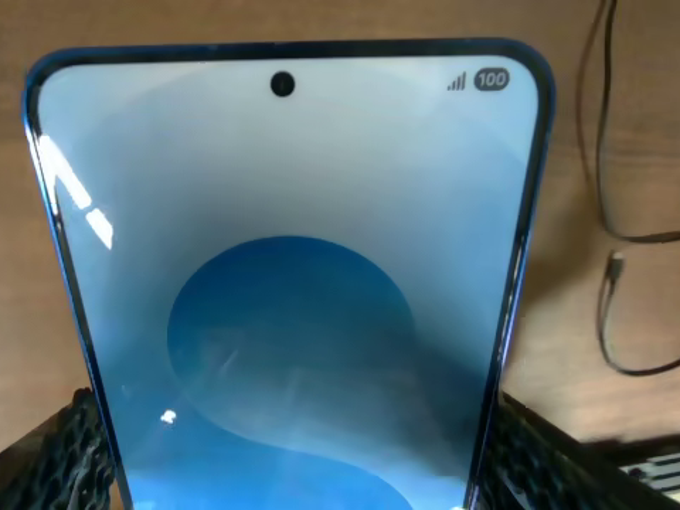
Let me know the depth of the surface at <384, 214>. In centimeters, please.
Maybe 7.2cm.
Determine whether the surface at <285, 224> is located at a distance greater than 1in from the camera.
yes
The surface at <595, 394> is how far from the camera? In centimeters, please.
That's 51.2cm.
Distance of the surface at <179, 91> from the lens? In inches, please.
Looks like 2.5in.
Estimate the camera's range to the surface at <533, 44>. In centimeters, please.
The camera is 37.9cm from the surface at <533, 44>.
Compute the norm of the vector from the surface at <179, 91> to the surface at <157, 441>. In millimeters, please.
approx 65mm
